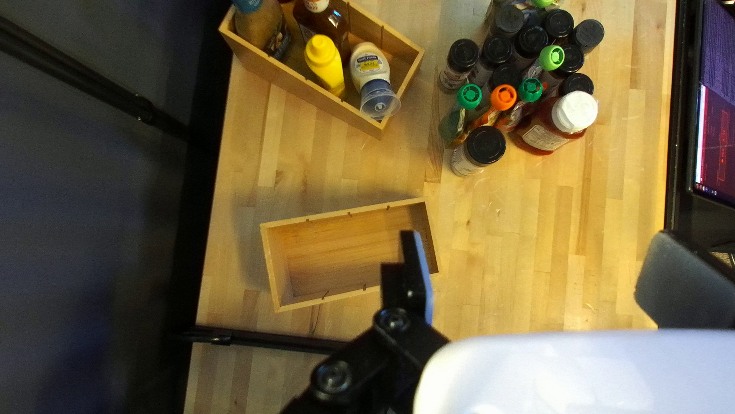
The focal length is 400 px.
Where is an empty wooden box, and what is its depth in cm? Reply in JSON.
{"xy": [344, 253], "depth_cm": 67.0}
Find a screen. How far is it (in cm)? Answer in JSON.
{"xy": [716, 99], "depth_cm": 70.8}
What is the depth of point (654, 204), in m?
0.682
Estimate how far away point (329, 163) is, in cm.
68.9
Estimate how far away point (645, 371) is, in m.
0.072
